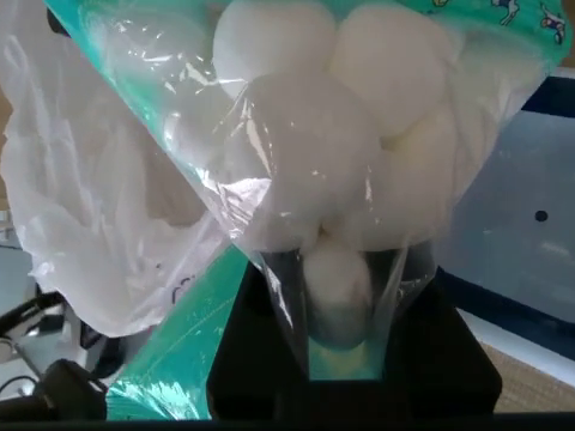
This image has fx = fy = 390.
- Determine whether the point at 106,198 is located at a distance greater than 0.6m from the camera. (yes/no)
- no
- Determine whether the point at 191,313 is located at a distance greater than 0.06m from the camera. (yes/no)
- yes
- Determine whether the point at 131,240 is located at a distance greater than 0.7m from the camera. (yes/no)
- no
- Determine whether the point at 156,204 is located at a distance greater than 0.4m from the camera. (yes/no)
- no
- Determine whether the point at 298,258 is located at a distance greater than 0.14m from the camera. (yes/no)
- no
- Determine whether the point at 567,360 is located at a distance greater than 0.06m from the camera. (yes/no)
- yes
